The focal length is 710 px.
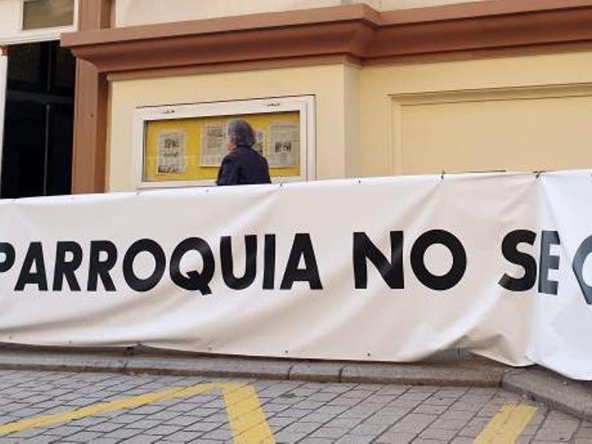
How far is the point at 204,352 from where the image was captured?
5.39 m

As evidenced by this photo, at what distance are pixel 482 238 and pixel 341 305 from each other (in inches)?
43.3

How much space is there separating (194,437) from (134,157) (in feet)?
16.7

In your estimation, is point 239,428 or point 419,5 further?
point 419,5

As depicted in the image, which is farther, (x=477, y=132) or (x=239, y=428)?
(x=477, y=132)

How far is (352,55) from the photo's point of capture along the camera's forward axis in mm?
7483

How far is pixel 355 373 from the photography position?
478cm

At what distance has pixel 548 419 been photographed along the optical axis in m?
3.76

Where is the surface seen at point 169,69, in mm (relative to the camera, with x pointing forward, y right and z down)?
(8203, -1431, -1743)

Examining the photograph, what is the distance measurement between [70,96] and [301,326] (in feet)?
29.7

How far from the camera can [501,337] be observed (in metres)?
4.60

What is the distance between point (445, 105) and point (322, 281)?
3.23 metres

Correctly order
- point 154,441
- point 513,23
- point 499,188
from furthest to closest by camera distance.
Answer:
1. point 513,23
2. point 499,188
3. point 154,441

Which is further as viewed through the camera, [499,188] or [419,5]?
[419,5]

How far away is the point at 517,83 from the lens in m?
7.05

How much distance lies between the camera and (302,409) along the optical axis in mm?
4152

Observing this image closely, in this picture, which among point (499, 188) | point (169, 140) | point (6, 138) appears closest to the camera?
point (499, 188)

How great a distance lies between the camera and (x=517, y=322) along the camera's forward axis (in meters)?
4.57

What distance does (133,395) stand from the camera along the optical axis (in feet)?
15.2

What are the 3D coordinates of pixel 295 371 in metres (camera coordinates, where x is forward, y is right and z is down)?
(4.93, 0.00, 1.04)

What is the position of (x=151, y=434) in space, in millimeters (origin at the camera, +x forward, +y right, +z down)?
(3746, -748, 1106)

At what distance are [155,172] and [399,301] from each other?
4.20 m

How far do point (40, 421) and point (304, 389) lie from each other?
1585mm
